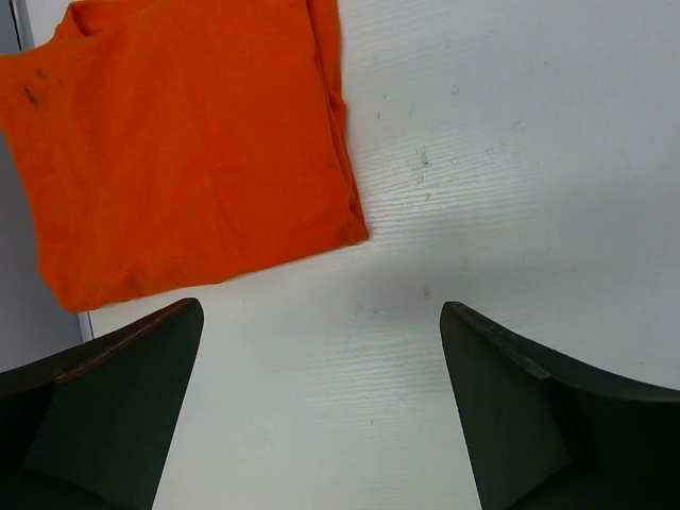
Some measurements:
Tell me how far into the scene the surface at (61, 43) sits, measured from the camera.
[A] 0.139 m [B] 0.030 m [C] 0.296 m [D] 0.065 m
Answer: [C]
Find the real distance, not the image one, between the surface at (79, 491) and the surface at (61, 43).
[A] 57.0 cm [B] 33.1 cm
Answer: [B]
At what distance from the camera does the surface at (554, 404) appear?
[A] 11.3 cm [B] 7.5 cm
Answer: [B]
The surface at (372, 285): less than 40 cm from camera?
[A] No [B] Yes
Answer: [B]
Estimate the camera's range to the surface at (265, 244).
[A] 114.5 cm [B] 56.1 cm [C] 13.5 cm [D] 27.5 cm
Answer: [D]
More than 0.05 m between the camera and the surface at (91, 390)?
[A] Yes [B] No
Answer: [A]
